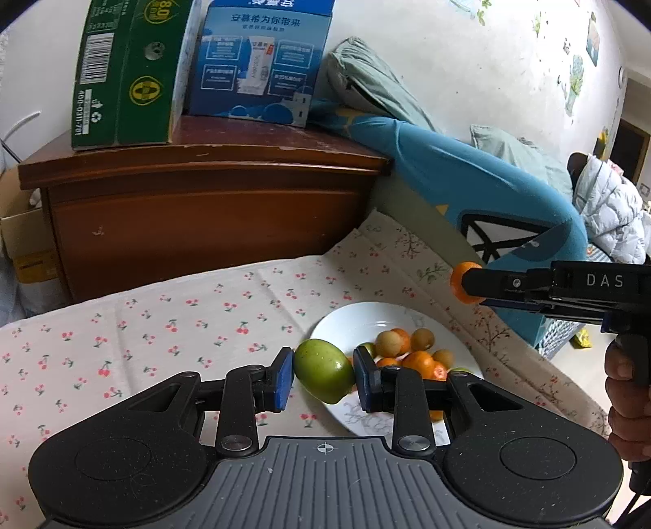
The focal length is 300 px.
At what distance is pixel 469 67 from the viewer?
79.7 centimetres

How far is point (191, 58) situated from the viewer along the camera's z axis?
15.65 inches

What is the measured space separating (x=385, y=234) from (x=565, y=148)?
1848 millimetres

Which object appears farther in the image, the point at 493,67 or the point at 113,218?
the point at 493,67

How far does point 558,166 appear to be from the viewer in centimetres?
116.5

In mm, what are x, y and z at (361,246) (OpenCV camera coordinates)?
(53, -50, 448)

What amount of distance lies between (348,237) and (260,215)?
0.466 ft

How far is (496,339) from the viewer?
30.8 centimetres

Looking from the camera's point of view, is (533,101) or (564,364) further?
(533,101)

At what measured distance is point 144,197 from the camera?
0.937ft

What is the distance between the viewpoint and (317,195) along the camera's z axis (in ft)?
1.332

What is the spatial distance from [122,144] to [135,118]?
0.029m

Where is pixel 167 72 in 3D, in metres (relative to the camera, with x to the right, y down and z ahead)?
(-0.153, -0.200, 0.211)

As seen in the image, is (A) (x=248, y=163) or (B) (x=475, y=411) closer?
(B) (x=475, y=411)

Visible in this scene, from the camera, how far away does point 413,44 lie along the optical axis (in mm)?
687

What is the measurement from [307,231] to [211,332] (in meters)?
0.209

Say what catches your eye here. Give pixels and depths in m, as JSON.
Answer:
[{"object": "green fruit", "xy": [324, 370], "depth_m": 0.135}, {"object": "wooden cabinet", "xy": [204, 204], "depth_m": 0.331}]

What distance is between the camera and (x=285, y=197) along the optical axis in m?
0.383
